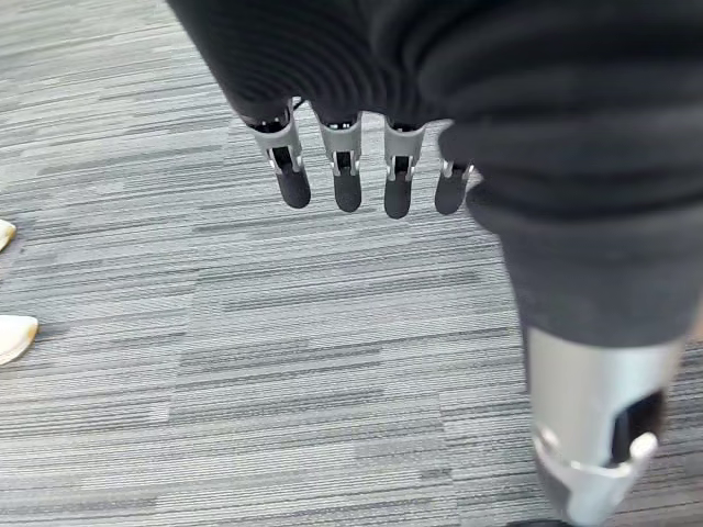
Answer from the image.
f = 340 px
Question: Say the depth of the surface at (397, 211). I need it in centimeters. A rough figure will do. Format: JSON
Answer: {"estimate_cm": 19}

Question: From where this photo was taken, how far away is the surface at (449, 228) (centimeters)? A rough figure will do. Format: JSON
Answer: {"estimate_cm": 70}

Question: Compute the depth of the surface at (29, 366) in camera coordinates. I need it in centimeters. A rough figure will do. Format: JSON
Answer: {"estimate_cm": 61}

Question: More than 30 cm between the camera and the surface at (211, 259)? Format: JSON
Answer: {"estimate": true}

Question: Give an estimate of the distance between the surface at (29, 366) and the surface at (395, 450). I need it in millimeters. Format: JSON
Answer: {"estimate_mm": 662}

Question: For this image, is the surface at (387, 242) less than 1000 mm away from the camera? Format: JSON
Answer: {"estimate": true}

